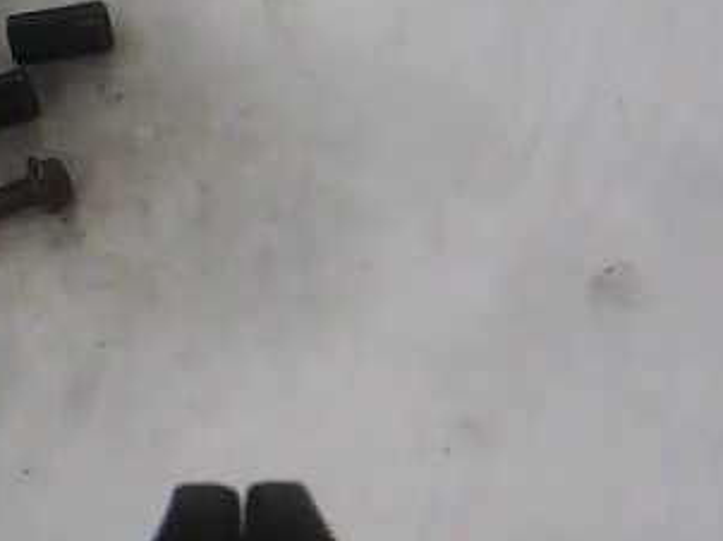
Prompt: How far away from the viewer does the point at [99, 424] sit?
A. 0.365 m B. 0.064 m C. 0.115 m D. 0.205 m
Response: A

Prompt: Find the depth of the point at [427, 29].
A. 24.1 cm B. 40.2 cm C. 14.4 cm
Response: B

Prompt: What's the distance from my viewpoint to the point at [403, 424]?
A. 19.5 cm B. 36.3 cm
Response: B

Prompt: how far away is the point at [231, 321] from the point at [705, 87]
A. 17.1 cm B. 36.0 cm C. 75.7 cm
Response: A

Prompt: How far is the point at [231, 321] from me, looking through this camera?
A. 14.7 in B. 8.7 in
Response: A

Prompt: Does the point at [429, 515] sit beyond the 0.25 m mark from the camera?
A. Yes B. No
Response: A

